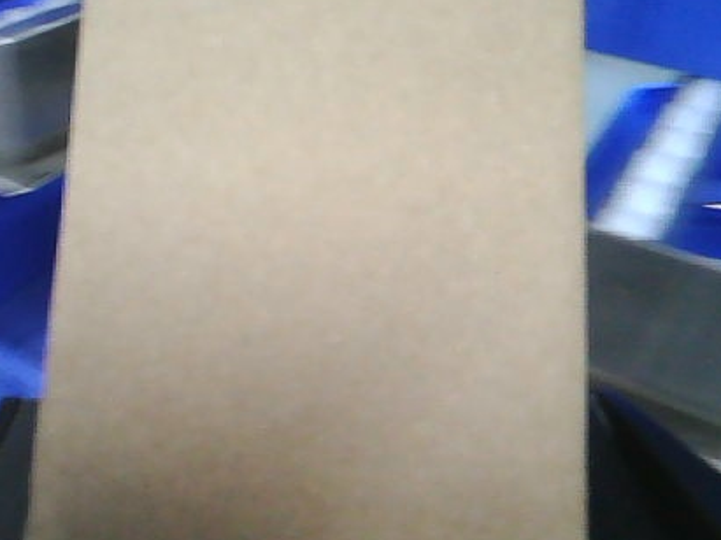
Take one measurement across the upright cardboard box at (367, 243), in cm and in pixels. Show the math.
Real span ≈ 5.0 cm
Edges: (60, 243), (585, 243)
Span in the image = 585 − 60 = 525 px
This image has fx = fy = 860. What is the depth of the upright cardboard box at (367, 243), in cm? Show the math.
Depth = focal length × real span ÷ span in the image = 860 × 5.0 ÷ 525 = 8.2 cm
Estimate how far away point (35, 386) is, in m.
0.83
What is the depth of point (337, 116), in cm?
8.2
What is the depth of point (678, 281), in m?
0.40
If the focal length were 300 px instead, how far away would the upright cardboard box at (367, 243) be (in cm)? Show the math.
Depth = focal length × real span ÷ span in the image = 300 × 5.0 ÷ 525 = 2.9 cm
